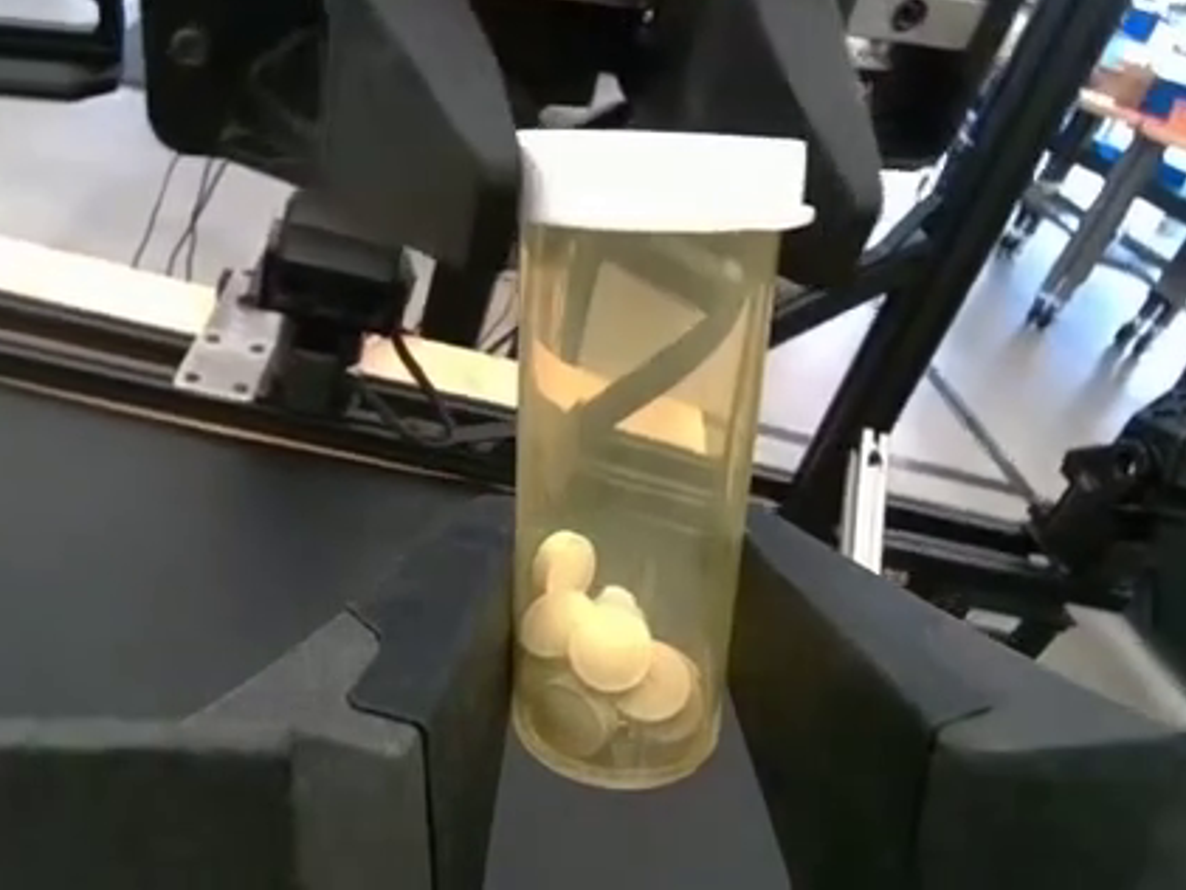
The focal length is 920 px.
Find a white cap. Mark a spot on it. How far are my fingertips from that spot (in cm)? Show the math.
Where the fingertips would meet: at (607, 551), depth ≈ 11.0 cm
White cap: at (612, 181), depth ≈ 8.0 cm
Forward = object depth - fingertip depth = 8.0 - 11.0 = -3.0 cm
Right of the fingertips ≈ -0.2 cm
Down from the fingertips ≈ -3.8 cm
Total distance = √(forward² + right² + down²) = √((-3.0)² + (-0.2)² + (-3.8)²) = 4.8 cm
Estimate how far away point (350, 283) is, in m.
0.565
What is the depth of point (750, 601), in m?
0.090
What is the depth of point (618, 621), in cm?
9.2
